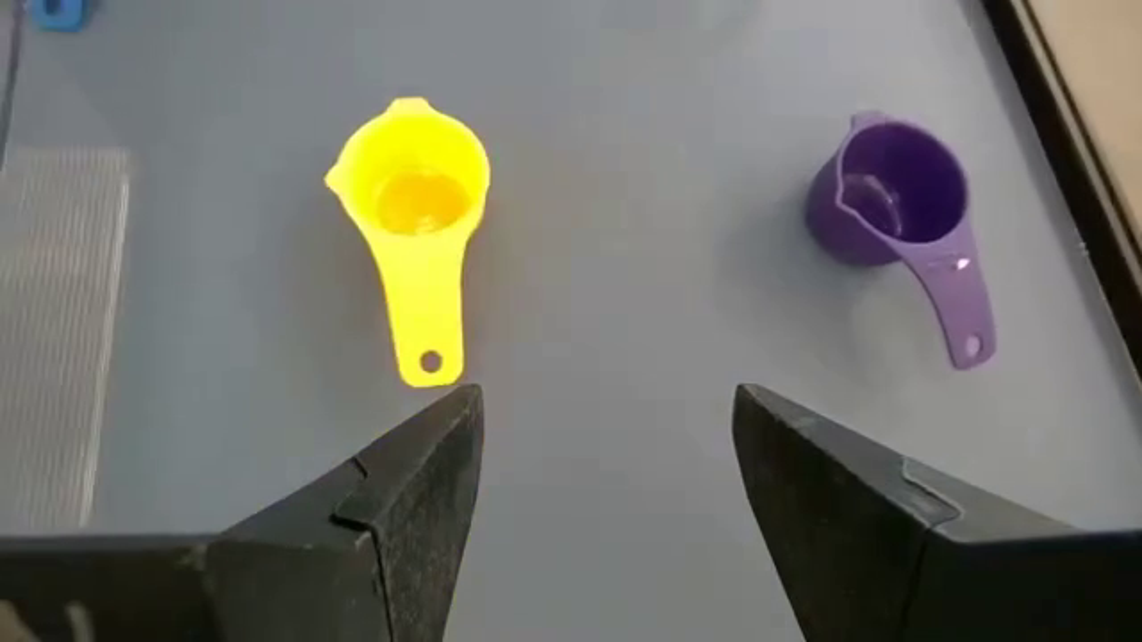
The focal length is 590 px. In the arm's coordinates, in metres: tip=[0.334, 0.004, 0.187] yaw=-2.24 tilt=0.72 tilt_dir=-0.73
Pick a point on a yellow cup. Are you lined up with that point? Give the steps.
Yellow cup: pixel (411, 175)
Spot straight below the gripper: (574, 498)
Error right in the picture ≈ -0.089 m
Error up in the picture ≈ 0.161 m
Picture right, in the arm's axes = (cos(yaw), sin(yaw)) = (cos(-2.24), sin(-2.24)) = (-0.620, -0.784)
Picture up, in the arm's axes = (-sin(yaw), cos(yaw)) = (0.784, -0.620)
Move = error right × picture right + error up × picture up = -0.089 × (-0.620, -0.784) + 0.161 × (0.784, -0.620) = (0.181, -0.030) m
Target = tip + move = (0.334, 0.004) + (0.181, -0.030) = (0.515, -0.026) m
Distance to move = √(0.181² + (-0.030)²) = 0.183 m
Lined up (within 0.02 m)? 0.183 ≥ 0.02, so no
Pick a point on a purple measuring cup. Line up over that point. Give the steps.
Purple measuring cup: pixel (885, 207)
Spot straight below the gripper: (574, 498)
Error right in the picture ≈ 0.182 m
Error up in the picture ≈ 0.165 m
Picture right, in the arm's axes = (cos(yaw), sin(yaw)) = (cos(-2.24), sin(-2.24)) = (-0.620, -0.784)
Picture up, in the arm's axes = (-sin(yaw), cos(yaw)) = (0.784, -0.620)
Move = error right × picture right + error up × picture up = 0.182 × (-0.620, -0.784) + 0.165 × (0.784, -0.620) = (0.017, -0.245) m
Target = tip + move = (0.334, 0.004) + (0.017, -0.245) = (0.351, -0.241) m
Distance to move = √(0.017² + (-0.245)²) = 0.246 m
Already lined up (within 0.02 m)? 0.246 ≥ 0.02, so no
